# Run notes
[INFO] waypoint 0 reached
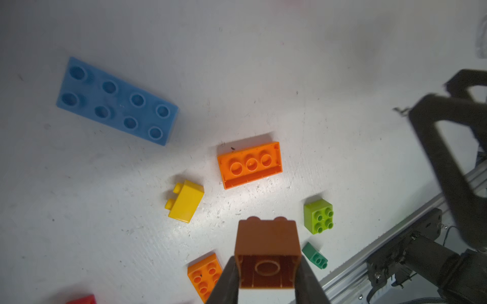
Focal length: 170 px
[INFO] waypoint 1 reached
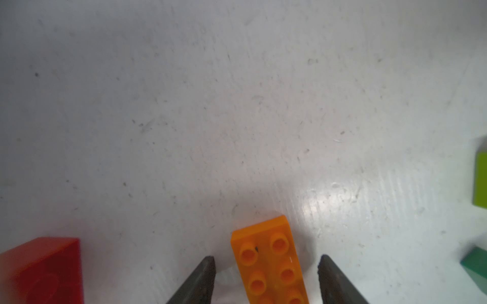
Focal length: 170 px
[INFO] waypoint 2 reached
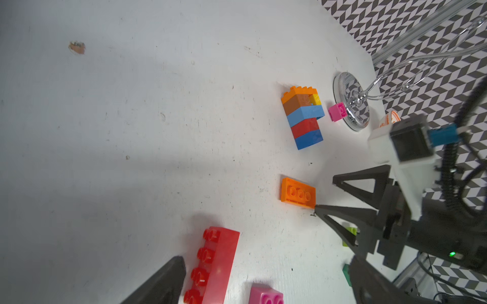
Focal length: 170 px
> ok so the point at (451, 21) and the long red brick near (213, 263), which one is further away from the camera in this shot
The point at (451, 21).
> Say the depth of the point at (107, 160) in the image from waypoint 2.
142mm.
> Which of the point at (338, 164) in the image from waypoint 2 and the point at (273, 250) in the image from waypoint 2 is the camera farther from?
The point at (338, 164) in the image from waypoint 2.
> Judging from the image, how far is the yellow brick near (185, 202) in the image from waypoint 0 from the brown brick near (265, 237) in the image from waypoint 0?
99mm.
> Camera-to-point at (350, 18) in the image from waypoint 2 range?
551mm.
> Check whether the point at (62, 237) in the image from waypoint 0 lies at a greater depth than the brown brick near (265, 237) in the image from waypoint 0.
Yes.
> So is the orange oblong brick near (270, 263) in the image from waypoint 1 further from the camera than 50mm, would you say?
Yes.
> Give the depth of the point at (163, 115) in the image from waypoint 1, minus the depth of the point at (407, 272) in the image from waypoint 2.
-358mm.
